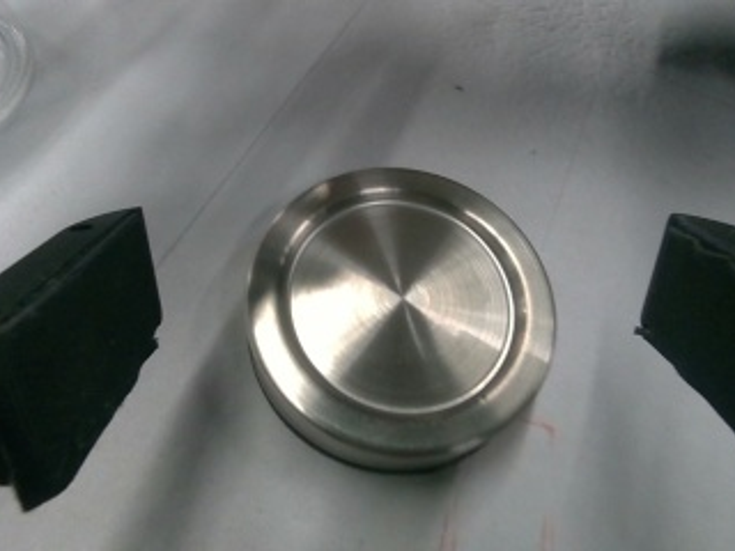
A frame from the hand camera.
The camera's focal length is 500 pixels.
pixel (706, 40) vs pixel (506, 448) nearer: pixel (506, 448)
